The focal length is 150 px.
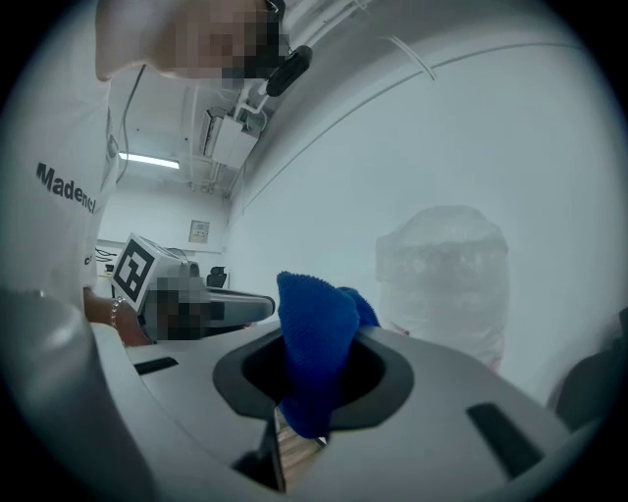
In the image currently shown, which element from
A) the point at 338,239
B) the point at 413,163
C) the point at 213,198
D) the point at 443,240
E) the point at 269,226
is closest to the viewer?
the point at 443,240

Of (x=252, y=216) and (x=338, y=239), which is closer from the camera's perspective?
(x=338, y=239)

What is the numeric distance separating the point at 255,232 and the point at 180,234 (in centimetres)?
291.9

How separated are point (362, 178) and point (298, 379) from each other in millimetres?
662

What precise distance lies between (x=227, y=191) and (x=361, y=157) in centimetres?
343.4

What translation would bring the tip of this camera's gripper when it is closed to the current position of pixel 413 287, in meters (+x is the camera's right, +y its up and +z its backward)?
(0.149, -0.004, -0.083)

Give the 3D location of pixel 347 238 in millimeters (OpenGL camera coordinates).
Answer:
(130, 39, -596)

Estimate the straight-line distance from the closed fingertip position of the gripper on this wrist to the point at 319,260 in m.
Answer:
0.601

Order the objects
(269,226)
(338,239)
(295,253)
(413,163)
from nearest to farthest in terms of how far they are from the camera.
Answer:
(413,163), (338,239), (295,253), (269,226)

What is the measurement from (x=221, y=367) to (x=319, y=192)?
80.8cm

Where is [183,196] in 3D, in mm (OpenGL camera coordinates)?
(-3190, 1245, -2745)

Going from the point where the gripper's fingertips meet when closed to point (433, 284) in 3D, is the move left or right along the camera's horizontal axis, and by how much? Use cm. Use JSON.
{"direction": "right", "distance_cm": 16.3}

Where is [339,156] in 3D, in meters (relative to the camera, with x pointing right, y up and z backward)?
(0.120, 0.480, -0.696)

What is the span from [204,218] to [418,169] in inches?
163.76

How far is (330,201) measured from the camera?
702mm

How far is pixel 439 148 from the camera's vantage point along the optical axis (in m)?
0.352

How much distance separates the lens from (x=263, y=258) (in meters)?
1.206

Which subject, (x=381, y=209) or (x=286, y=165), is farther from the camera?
(x=286, y=165)

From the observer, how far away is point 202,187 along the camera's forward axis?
2728mm

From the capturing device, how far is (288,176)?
1065 millimetres

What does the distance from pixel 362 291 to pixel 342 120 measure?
3.078 ft

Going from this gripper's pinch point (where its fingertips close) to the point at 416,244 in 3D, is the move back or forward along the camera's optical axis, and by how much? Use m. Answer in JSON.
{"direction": "forward", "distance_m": 0.090}

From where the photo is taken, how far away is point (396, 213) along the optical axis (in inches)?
17.99

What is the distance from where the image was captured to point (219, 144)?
57.60 inches

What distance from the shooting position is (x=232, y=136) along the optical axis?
1395 mm

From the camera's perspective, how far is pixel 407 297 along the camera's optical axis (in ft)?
0.645

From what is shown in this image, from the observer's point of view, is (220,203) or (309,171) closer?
(309,171)
